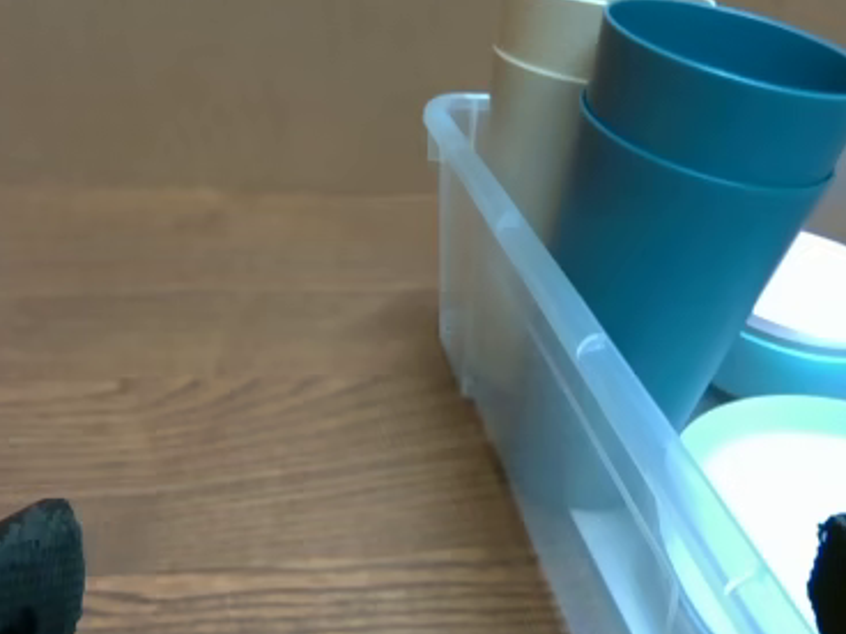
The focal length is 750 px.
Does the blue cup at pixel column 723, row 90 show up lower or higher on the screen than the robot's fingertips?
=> higher
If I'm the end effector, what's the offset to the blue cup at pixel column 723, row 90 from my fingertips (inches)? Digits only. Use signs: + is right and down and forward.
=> [3.0, -1.0, 5.6]
